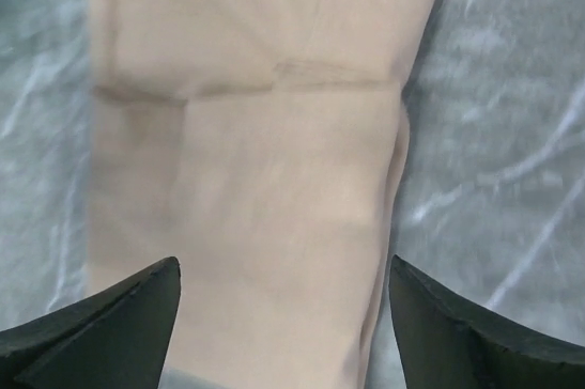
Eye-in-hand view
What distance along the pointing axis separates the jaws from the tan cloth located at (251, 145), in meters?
approximately 0.115 meters
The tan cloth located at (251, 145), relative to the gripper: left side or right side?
left
